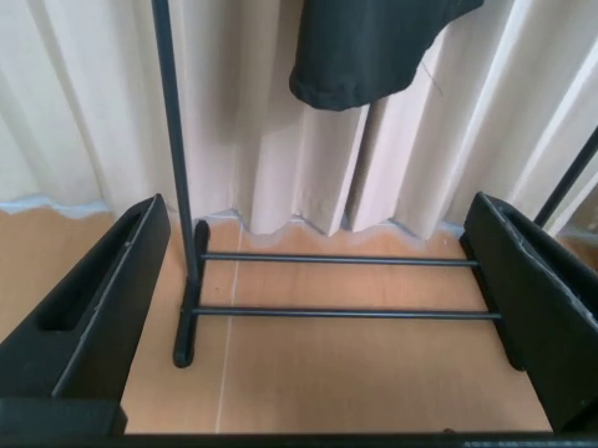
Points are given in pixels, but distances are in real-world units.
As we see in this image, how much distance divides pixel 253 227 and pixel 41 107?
0.581m

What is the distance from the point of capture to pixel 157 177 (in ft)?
3.558

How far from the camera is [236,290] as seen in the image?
1.014 meters

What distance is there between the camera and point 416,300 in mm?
1038

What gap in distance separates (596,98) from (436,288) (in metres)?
0.574

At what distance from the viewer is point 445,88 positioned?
888 millimetres

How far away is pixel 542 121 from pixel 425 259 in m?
0.438

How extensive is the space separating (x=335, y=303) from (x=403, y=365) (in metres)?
0.212

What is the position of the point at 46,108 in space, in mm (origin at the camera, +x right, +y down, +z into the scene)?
(-583, -267, 919)

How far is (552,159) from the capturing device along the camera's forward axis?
3.491ft

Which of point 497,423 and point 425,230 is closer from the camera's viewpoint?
point 497,423

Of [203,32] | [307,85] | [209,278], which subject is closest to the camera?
[307,85]

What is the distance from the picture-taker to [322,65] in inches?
15.68

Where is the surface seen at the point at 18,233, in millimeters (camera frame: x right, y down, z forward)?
(-784, 26, 1107)

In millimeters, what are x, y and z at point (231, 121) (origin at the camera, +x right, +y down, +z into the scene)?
(-160, -244, 958)

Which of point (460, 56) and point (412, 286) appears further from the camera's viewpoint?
point (412, 286)

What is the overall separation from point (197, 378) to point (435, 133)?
0.770 meters

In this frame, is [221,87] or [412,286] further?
[412,286]

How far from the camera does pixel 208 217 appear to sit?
116.4cm

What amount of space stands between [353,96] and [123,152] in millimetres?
745

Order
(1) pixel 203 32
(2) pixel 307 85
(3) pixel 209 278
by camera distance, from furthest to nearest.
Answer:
(3) pixel 209 278, (1) pixel 203 32, (2) pixel 307 85

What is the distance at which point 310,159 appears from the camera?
1.038 meters

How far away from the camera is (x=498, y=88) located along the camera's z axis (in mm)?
914
